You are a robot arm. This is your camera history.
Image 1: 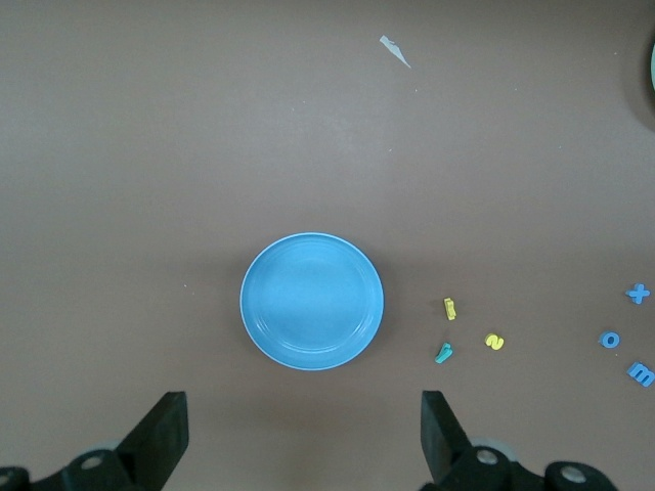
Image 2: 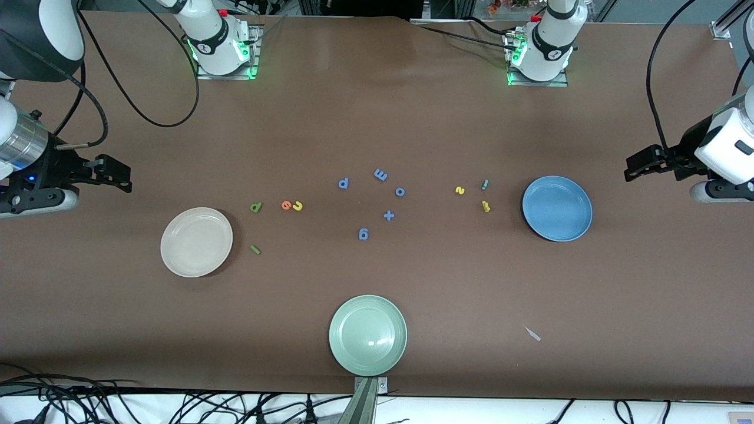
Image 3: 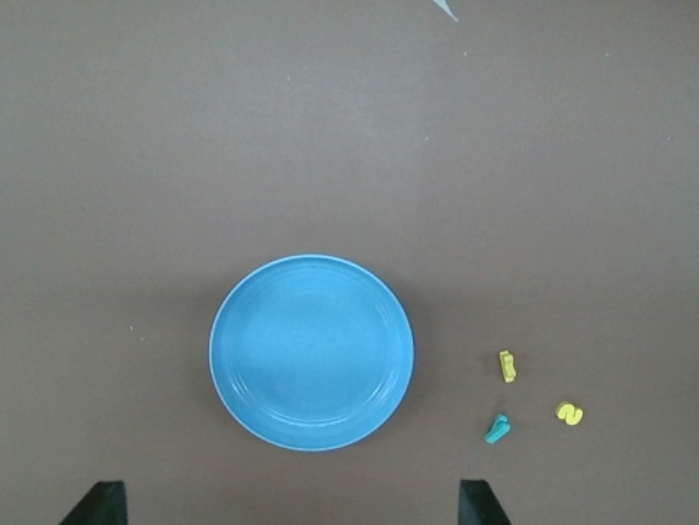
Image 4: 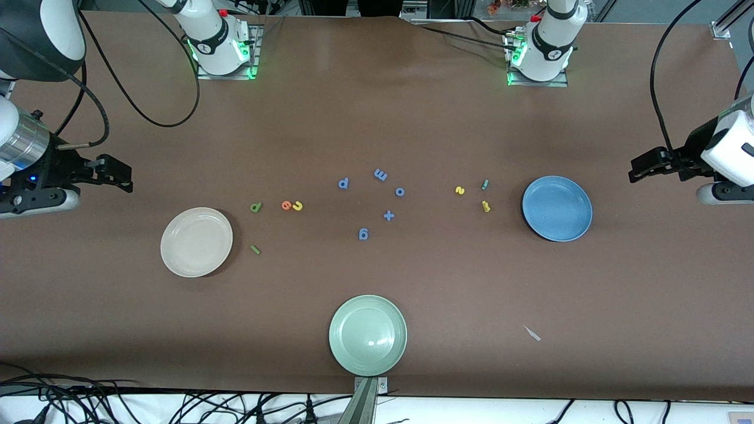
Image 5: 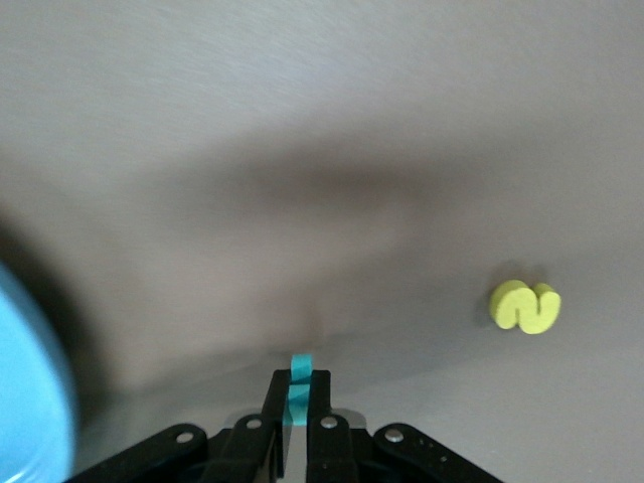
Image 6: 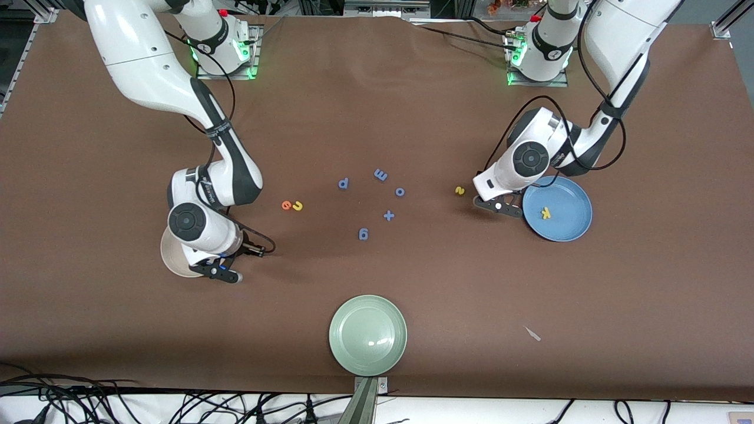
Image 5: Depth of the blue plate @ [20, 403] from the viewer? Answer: around 16.5 centimetres
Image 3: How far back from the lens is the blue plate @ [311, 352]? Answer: around 56.5 centimetres
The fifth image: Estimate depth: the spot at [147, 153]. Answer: around 14.0 centimetres
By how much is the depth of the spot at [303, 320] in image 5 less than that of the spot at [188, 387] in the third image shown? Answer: 40.7 centimetres
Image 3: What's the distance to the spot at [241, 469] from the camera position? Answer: around 58.3 centimetres
